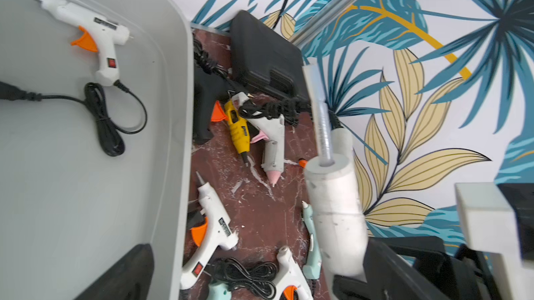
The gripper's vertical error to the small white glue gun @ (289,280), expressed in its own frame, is 314 mm down.
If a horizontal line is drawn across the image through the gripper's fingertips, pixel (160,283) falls below it.
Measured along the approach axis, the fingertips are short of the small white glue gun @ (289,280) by 171 mm.
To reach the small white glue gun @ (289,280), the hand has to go right.
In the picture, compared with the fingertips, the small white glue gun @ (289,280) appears lower.
